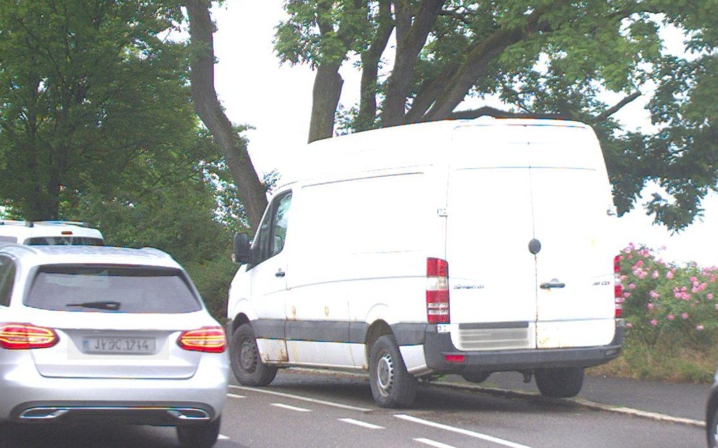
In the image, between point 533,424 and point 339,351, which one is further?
point 339,351

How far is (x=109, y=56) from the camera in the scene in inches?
1422

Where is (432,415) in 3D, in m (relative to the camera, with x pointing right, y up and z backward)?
(0.63, -1.65, -18.96)

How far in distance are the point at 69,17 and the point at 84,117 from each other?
5.56 feet

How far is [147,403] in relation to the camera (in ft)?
47.0

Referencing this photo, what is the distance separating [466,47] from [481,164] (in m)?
14.4

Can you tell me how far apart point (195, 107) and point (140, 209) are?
118 inches

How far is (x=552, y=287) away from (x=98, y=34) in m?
19.7

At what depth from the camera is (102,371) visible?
14.3 m

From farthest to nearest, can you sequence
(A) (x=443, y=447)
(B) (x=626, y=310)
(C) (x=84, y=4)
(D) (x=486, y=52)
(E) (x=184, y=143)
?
(E) (x=184, y=143), (C) (x=84, y=4), (D) (x=486, y=52), (B) (x=626, y=310), (A) (x=443, y=447)

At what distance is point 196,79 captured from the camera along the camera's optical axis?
130 feet

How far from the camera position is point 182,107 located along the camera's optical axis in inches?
1557

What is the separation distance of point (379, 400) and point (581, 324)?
2.26 m

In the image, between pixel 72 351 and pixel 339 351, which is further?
pixel 339 351

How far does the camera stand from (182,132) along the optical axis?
39464 mm

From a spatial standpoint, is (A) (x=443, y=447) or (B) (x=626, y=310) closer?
(A) (x=443, y=447)

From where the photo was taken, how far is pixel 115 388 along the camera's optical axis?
14.3 m

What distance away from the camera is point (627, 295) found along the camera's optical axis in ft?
64.9

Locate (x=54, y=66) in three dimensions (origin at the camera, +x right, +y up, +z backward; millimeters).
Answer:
(-5082, 2603, -36747)

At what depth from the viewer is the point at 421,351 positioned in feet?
64.8

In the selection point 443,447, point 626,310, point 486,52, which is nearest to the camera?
point 443,447

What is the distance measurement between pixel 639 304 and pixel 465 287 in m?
1.81

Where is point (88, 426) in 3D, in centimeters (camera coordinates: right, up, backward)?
(-185, -138, -1504)
